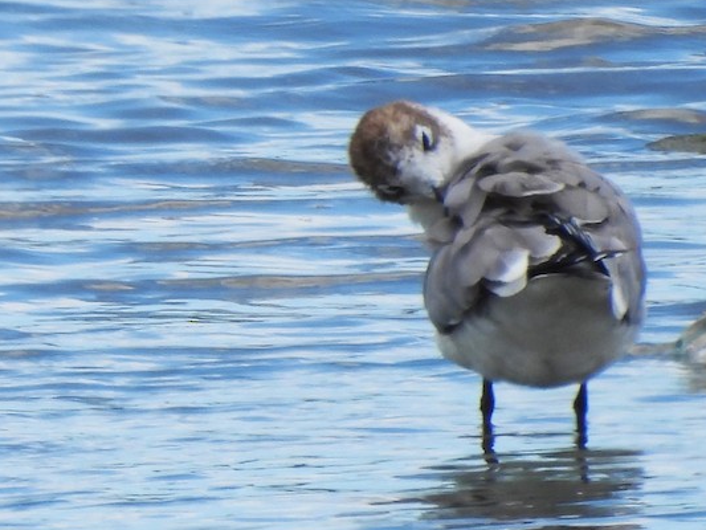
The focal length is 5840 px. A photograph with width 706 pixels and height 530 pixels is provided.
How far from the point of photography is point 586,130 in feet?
59.5

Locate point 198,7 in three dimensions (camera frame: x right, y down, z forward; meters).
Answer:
(-0.60, -1.00, 22.76)

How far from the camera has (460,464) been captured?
10635mm

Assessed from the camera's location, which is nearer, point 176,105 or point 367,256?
point 367,256

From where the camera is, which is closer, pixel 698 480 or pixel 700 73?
pixel 698 480

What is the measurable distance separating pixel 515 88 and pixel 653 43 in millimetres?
1353

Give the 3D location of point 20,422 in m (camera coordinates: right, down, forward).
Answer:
(-0.65, 0.30, 11.34)

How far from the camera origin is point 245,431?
11.1 metres

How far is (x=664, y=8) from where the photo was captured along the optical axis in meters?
21.8

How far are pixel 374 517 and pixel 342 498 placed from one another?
0.29 meters

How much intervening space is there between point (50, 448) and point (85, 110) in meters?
8.03

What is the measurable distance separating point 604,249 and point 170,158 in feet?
25.0

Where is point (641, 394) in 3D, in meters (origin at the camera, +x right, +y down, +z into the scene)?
(0.58, 0.26, 11.83)

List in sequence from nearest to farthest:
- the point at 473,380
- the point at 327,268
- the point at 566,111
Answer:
the point at 473,380
the point at 327,268
the point at 566,111

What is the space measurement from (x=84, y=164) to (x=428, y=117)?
6323 mm

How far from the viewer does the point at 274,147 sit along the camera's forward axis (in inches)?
702

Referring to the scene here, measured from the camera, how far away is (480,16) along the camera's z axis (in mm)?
21837

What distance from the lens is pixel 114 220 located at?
15.9 metres

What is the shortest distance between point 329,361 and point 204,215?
11.5 ft

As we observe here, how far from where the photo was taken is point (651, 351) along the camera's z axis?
12.6 m

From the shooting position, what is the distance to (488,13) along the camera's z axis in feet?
71.9

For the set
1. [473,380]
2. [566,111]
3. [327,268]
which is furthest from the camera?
[566,111]

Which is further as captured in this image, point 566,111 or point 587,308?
point 566,111
